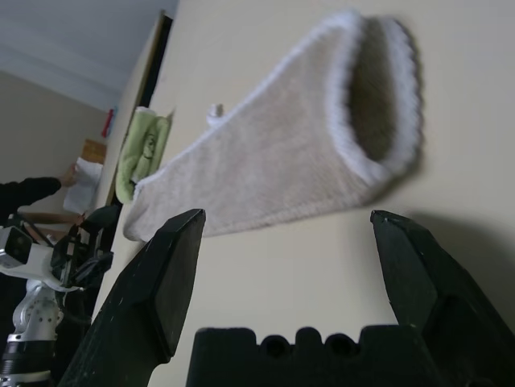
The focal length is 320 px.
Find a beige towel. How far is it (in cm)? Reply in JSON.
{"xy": [352, 82], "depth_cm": 17.5}
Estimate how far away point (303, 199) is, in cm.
19.9
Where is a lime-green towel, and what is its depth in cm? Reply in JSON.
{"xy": [146, 141], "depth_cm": 57.7}
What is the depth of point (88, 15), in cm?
175.2
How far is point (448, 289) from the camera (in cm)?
7.4
